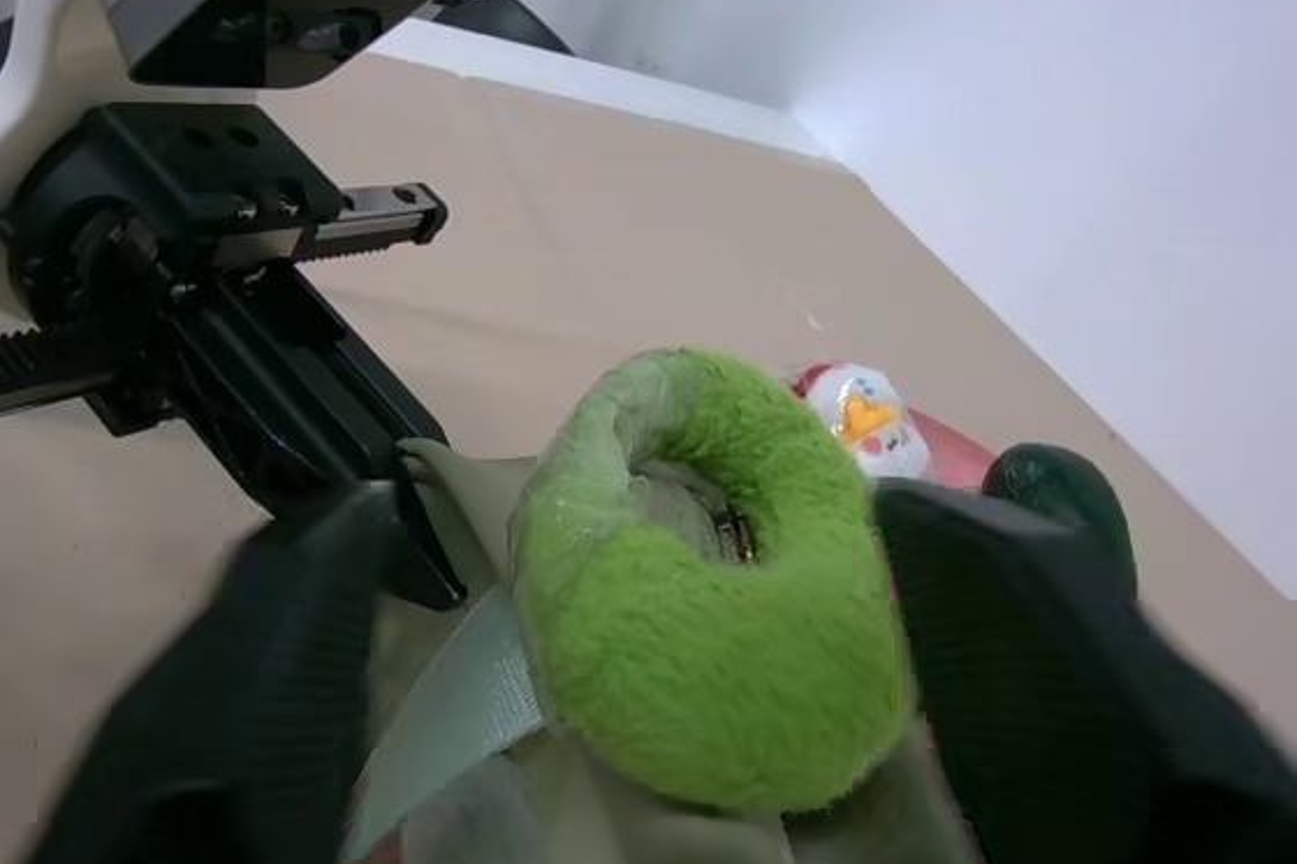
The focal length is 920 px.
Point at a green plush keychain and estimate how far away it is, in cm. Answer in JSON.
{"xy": [737, 682], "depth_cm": 9.2}
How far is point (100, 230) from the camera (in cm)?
15.2
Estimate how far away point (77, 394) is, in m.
0.164
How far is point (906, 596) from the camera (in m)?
0.098
